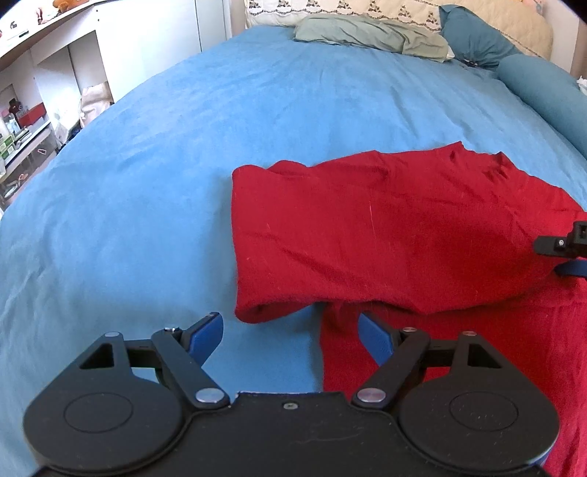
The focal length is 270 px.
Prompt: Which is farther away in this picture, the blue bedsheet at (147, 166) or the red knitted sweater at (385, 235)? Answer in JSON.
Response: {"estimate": "blue bedsheet"}

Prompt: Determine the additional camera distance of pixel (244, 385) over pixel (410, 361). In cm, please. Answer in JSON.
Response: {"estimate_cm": 7.0}

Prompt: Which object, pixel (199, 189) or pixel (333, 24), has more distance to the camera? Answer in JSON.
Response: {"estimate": "pixel (333, 24)"}

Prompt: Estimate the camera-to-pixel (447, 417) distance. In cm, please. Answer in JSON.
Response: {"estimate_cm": 4.7}

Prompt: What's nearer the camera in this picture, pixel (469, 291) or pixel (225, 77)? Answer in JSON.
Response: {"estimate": "pixel (469, 291)"}

